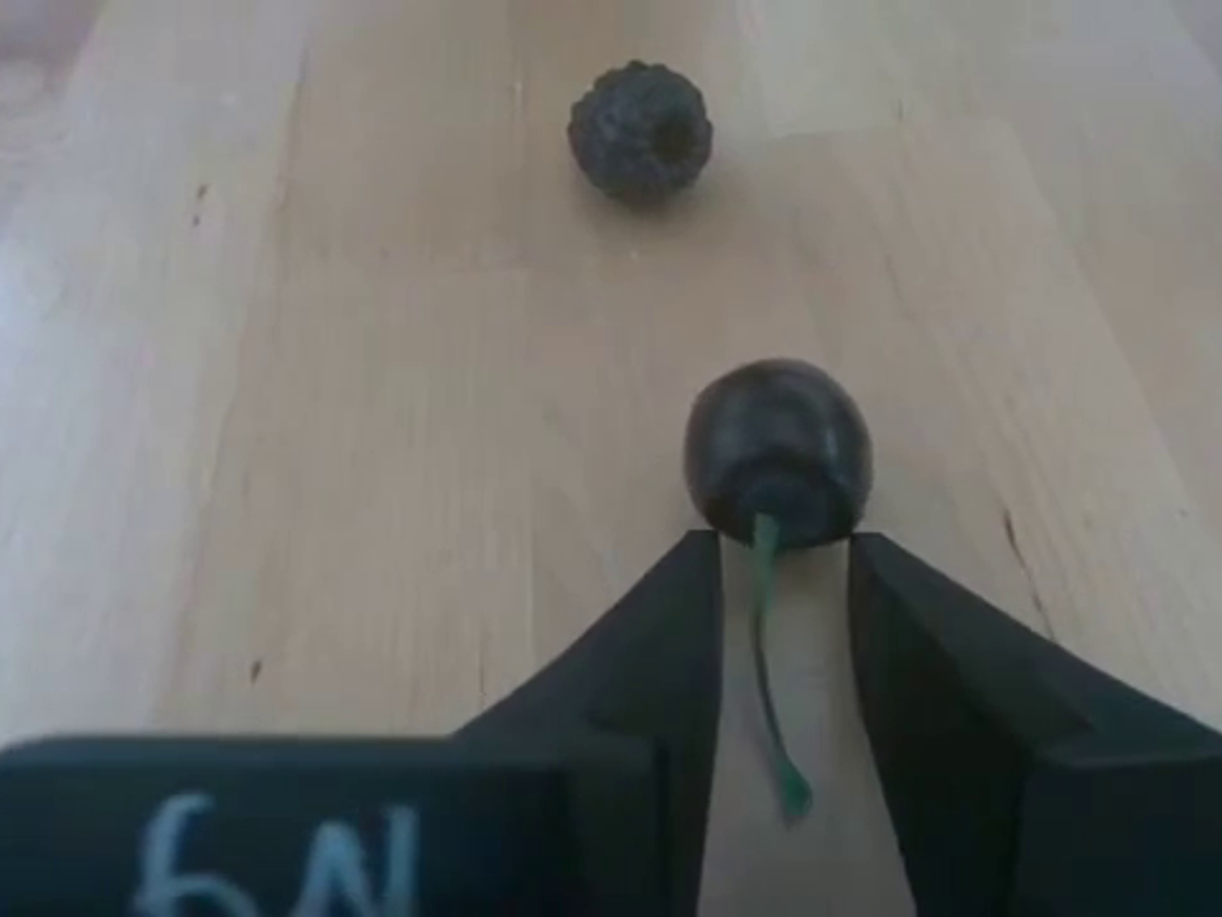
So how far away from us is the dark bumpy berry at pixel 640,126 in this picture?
about 13 cm

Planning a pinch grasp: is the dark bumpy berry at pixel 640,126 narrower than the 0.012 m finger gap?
no

